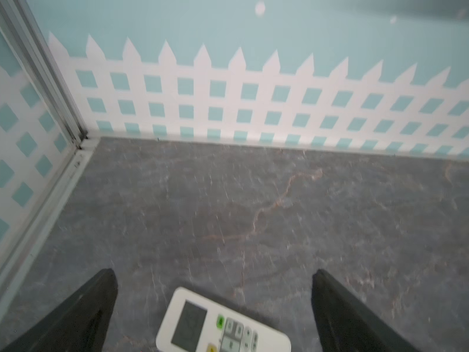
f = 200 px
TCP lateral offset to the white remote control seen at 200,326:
10 millimetres to the left
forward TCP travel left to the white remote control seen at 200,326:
56 millimetres
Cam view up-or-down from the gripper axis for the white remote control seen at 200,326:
Down
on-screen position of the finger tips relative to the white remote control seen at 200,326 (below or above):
Above
